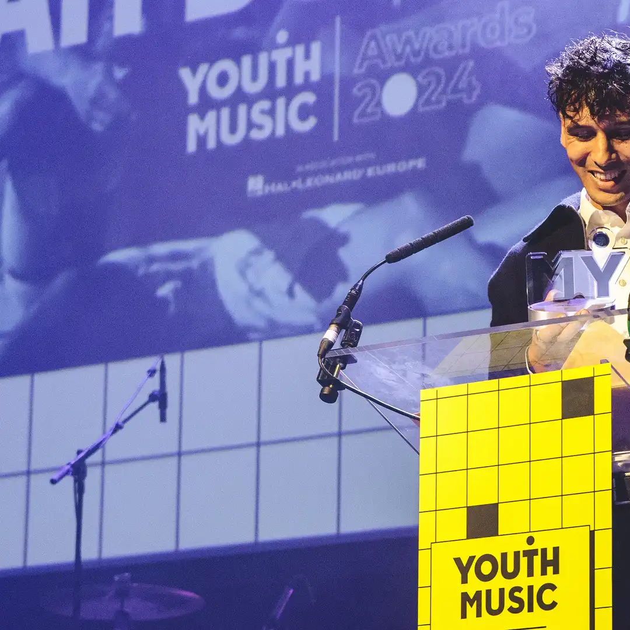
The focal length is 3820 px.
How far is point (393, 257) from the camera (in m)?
5.436
